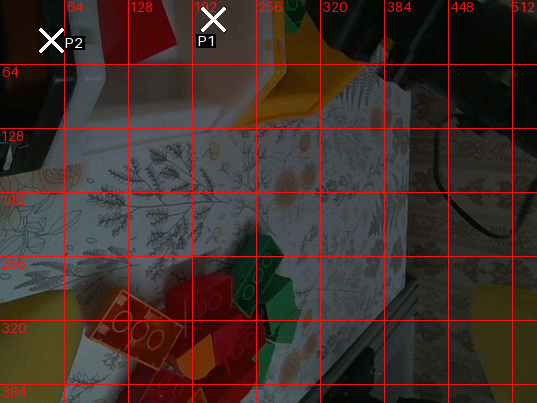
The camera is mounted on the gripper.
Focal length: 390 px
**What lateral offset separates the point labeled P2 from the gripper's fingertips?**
Left by 7.9 centimeters

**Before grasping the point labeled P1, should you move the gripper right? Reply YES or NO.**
NO

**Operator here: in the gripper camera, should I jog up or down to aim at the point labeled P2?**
Up

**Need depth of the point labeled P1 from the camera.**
24.9 centimeters

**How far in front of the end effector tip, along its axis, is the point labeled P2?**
7.5 centimeters

